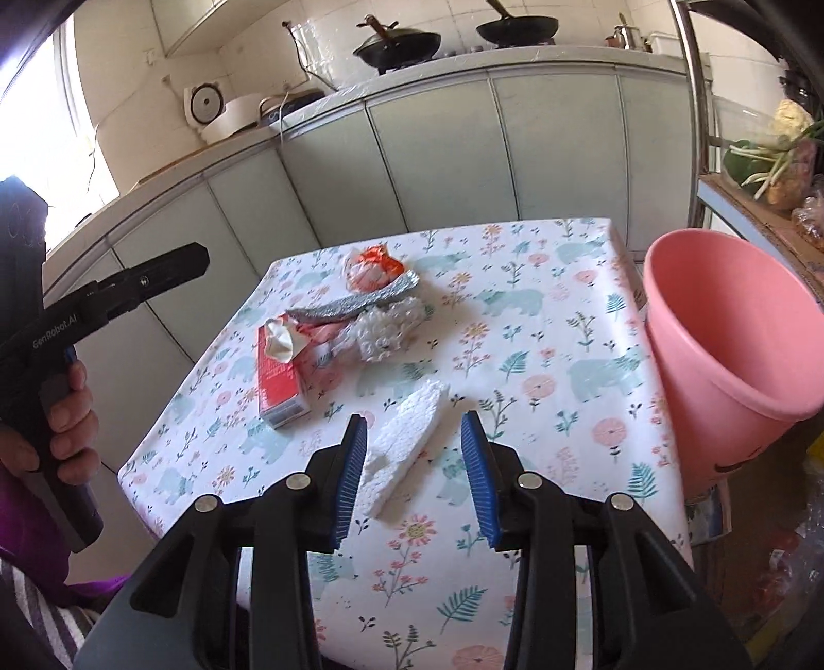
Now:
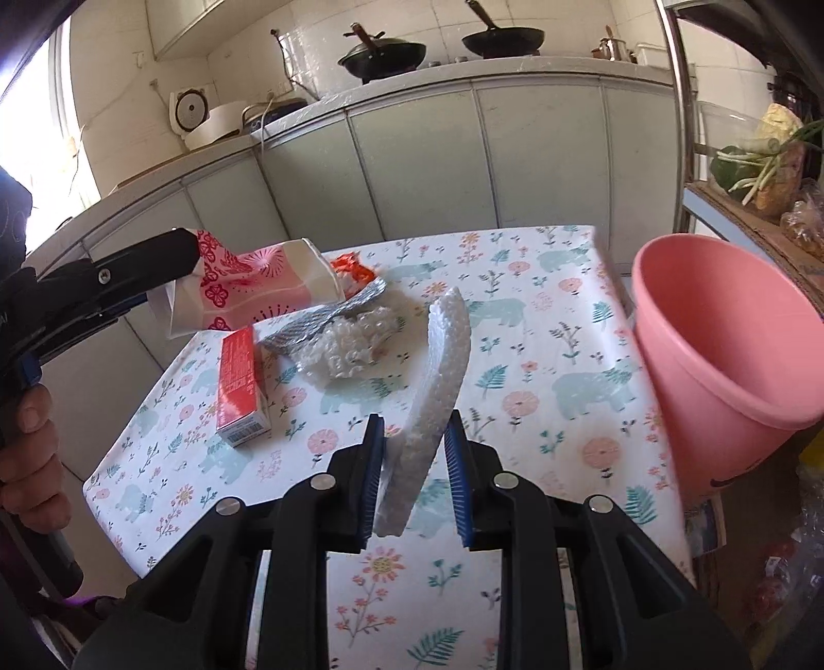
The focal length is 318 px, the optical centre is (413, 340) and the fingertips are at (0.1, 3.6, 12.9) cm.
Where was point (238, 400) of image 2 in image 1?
[279, 385]
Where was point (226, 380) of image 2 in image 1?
[265, 366]
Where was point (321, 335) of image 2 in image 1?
[354, 323]
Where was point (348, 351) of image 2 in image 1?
[378, 337]
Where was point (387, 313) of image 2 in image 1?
[416, 303]
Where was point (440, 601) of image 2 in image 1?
[467, 562]
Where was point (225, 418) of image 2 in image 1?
[267, 402]
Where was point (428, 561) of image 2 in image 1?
[457, 526]
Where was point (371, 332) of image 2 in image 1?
[401, 320]
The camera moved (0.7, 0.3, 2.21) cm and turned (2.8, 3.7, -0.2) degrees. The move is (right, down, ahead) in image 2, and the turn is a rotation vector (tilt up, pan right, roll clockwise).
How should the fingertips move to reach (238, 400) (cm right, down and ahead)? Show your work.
Same point in image 1: (279, 385)
Lens distortion: too large to triangulate
Depth ≈ 21.8 cm
Right of the camera ≈ -13.6 cm
Down from the camera ≈ 4.7 cm
From the fingertips = (right, down, depth) − fingertips = (-13.6, 4.7, 21.8) − (0.1, 3.6, 12.9) = (-13.7, 1.1, 8.9) cm
If I closed now, would that point be between the fingertips? no
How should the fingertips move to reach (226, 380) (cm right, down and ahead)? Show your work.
Same point in image 1: (265, 366)
Lens distortion: too large to triangulate
Depth ≈ 24.2 cm
Right of the camera ≈ -16.3 cm
Down from the camera ≈ 3.5 cm
From the fingertips = (right, down, depth) − fingertips = (-16.3, 3.5, 24.2) − (0.1, 3.6, 12.9) = (-16.4, -0.1, 11.3) cm
If I closed now, would that point be between the fingertips? no
